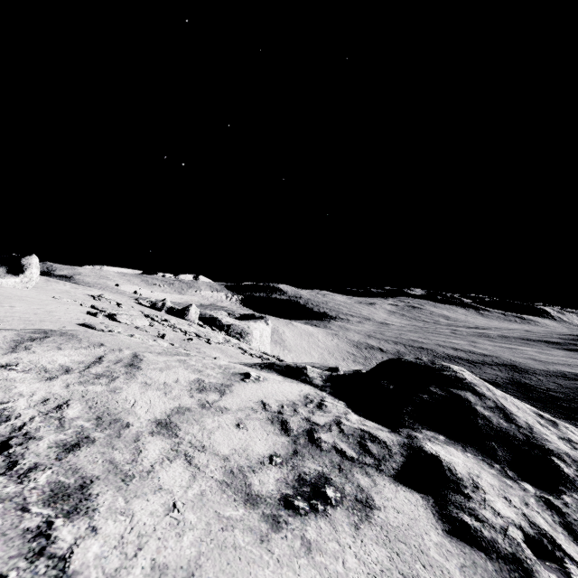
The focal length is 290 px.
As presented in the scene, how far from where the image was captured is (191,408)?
622 cm

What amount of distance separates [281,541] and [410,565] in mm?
1744

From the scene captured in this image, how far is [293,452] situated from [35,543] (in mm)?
3804

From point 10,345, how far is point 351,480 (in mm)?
8654

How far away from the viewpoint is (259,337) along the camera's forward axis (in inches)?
2184

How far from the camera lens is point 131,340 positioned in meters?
10.1

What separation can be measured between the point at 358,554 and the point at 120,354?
7470 millimetres

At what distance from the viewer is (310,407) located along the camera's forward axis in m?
7.42

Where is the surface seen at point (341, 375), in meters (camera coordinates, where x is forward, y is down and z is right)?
(11.02, 3.29, 2.01)

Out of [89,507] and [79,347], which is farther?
[79,347]

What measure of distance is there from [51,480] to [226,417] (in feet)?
9.95

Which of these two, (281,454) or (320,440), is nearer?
(281,454)

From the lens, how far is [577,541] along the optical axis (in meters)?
4.98

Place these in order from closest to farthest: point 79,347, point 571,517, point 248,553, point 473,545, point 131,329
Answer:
point 248,553 → point 473,545 → point 571,517 → point 79,347 → point 131,329

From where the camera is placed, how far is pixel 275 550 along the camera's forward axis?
3.52m

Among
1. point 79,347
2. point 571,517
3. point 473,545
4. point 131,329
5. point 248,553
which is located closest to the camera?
point 248,553

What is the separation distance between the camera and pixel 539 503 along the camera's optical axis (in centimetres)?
554

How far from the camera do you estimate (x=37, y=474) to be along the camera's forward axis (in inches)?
145

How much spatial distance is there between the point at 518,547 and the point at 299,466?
3485mm

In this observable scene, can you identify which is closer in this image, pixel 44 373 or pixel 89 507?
pixel 89 507

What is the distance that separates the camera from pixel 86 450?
4.30 m

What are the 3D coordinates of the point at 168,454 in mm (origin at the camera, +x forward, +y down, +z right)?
(4688, 2688, -1956)

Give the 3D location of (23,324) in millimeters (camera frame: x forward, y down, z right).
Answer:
(11609, 1433, -10684)
